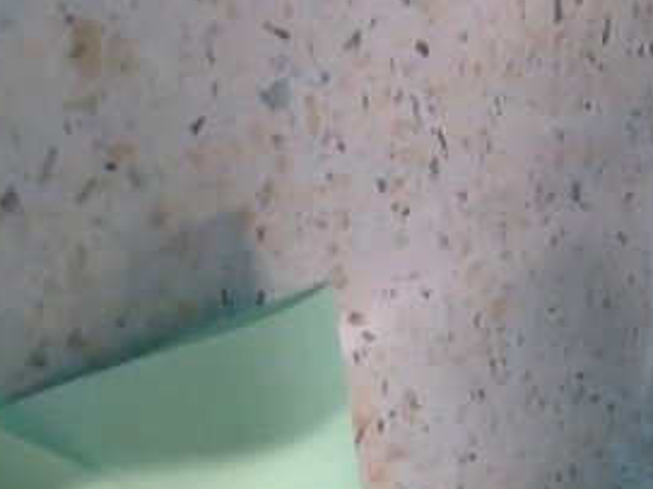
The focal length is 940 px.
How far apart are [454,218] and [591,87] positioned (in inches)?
1.66

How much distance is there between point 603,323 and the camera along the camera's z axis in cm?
17.7

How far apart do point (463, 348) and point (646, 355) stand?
65mm

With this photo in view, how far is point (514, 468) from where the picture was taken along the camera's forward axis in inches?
6.35

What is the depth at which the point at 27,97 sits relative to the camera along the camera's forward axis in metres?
0.088

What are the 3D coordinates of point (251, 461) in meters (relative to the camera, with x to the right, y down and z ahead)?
(-0.009, 0.026, 0.111)

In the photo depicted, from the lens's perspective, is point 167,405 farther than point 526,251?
No

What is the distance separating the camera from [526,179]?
0.495 feet

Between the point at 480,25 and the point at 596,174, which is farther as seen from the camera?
the point at 596,174

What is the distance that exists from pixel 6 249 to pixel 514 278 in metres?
0.089

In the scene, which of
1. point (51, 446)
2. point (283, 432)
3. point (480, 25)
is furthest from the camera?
point (480, 25)

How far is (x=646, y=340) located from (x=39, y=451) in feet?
0.449

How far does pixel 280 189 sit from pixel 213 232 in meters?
0.011

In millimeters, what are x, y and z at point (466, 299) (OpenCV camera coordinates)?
(21, 8, 144)

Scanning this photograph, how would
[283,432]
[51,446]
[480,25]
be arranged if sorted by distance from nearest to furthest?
[51,446] → [283,432] → [480,25]

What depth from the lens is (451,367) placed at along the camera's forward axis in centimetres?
14.4

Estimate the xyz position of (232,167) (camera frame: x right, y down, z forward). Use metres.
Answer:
(-0.011, -0.009, 0.107)

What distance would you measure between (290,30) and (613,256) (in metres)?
0.091

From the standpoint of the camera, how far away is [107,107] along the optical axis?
94mm

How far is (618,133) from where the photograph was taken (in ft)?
0.559

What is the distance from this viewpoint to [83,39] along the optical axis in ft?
0.299

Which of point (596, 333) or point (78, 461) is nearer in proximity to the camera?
point (78, 461)

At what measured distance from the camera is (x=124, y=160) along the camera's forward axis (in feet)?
0.317
